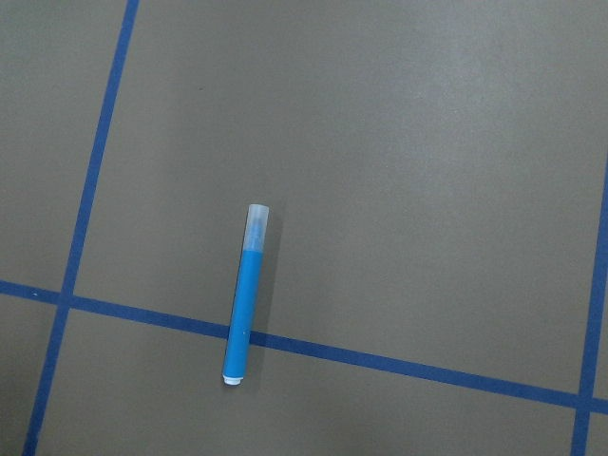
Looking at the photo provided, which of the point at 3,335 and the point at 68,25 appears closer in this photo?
the point at 3,335

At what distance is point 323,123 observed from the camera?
0.349 meters

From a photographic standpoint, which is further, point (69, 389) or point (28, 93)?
point (28, 93)

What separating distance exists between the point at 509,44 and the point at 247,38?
211 millimetres

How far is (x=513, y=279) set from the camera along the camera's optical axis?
0.325 meters

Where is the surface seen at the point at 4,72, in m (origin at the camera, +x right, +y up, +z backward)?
(-0.257, 0.132, -0.374)

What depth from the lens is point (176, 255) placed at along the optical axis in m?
0.343

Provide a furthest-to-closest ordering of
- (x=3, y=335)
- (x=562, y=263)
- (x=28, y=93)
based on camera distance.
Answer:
(x=28, y=93) → (x=3, y=335) → (x=562, y=263)

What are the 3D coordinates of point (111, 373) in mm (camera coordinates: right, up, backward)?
(-148, -113, -335)

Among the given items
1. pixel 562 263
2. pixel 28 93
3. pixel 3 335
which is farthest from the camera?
pixel 28 93

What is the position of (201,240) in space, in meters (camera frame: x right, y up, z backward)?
(-0.080, -0.011, -0.344)

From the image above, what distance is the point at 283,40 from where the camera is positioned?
360 millimetres

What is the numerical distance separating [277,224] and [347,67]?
13.9 cm

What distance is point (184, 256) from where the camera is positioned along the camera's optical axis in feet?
1.125

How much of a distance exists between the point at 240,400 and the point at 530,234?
25.0cm

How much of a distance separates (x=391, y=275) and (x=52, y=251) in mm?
269

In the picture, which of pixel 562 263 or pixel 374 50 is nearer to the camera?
pixel 562 263

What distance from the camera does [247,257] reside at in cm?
32.8

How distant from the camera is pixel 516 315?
322mm

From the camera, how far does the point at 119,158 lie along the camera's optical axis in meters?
0.357

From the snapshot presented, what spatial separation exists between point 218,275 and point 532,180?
251 mm

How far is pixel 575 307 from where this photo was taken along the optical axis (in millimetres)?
320

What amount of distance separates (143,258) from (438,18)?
11.97 inches
